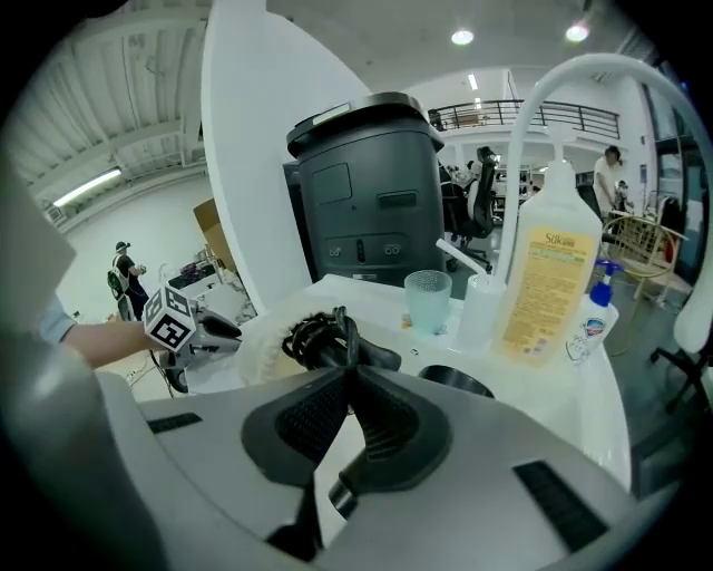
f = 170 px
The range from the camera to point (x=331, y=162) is 499 millimetres.
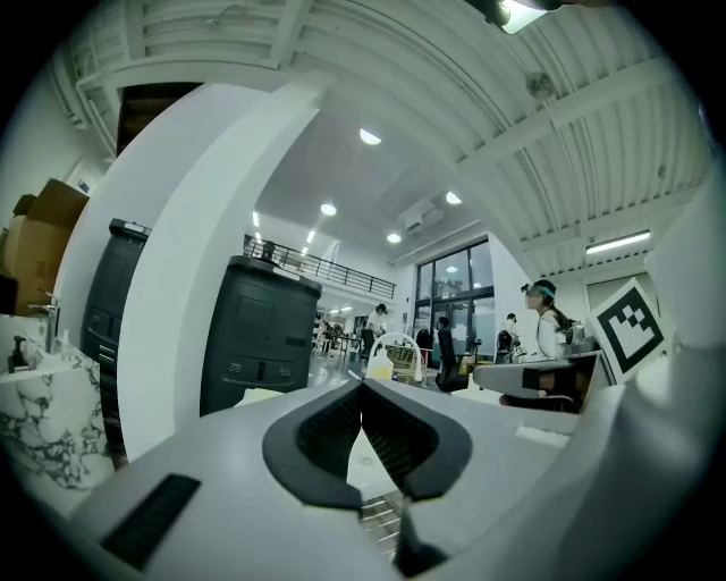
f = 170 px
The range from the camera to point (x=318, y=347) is 5504 millimetres.
